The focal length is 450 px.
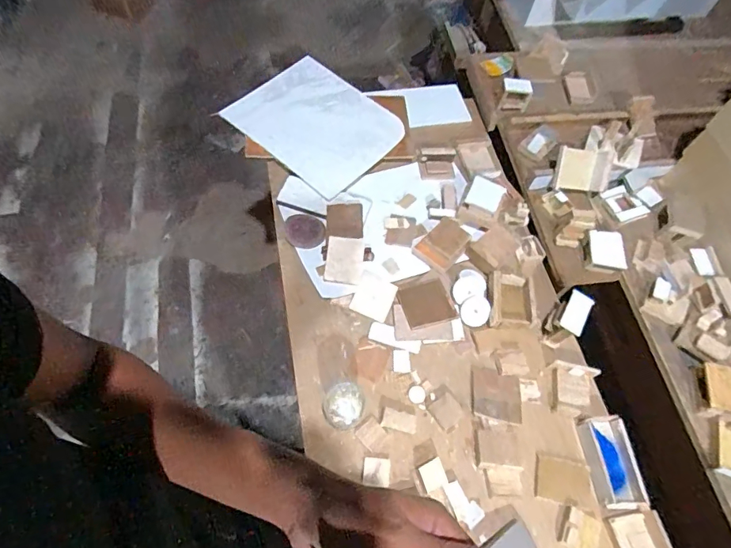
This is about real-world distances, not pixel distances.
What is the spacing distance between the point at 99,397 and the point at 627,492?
747mm

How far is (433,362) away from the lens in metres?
0.791

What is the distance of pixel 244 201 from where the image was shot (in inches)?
75.21

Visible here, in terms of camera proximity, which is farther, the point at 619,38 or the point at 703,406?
the point at 619,38

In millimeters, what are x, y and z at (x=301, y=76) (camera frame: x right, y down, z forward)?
(-153, -463, 1061)

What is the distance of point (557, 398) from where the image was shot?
2.528ft

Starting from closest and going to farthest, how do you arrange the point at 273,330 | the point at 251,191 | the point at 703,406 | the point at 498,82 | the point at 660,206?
the point at 703,406 < the point at 660,206 < the point at 498,82 < the point at 273,330 < the point at 251,191

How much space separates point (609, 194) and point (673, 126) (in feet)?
0.949

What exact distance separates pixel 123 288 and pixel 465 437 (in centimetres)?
148.7

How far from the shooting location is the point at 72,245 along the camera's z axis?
1741mm

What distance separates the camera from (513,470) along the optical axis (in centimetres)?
70.1

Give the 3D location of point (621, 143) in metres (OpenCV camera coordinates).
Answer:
(0.543, -0.277, 0.987)

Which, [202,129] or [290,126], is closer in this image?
[290,126]

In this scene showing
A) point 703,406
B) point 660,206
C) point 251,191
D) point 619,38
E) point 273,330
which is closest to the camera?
point 703,406

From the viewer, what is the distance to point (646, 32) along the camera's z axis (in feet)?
3.941

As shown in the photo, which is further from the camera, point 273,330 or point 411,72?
point 411,72

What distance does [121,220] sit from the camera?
5.960 feet

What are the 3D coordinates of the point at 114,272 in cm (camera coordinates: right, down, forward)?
(-99.4, -0.6, 172.9)

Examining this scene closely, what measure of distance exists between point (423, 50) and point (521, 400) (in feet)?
5.619

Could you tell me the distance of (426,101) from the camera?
1.077 meters

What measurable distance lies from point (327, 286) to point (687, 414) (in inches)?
25.75

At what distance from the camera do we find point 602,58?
120.4 centimetres

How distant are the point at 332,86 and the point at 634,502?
100.1 centimetres
